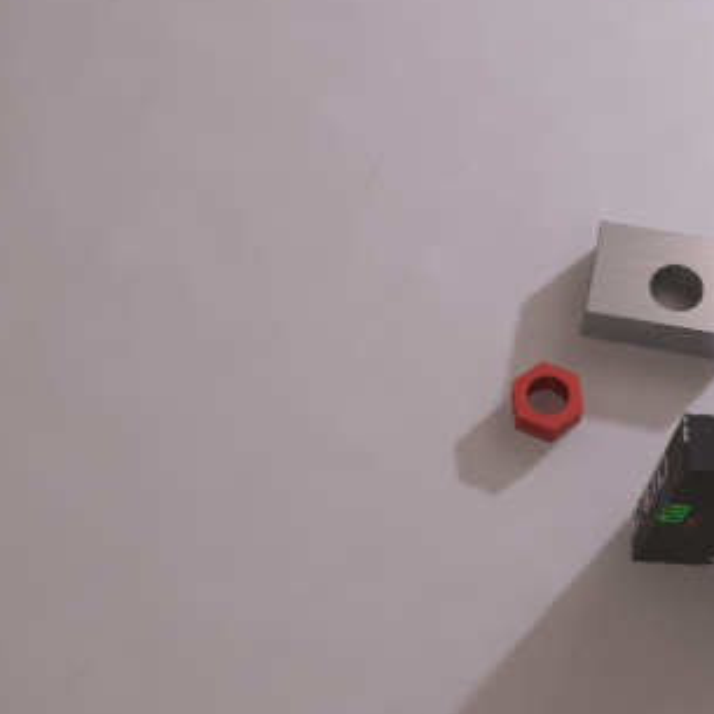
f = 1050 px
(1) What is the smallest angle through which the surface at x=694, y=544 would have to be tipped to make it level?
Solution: About 90°.
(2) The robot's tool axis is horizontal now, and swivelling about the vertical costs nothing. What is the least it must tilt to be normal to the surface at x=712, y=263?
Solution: About 90°.
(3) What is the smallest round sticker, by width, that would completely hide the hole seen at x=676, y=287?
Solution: About 2.2 cm.
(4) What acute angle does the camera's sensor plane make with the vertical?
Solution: About 63°.
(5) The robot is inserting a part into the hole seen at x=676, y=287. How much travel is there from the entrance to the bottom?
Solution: About 1.4 cm.
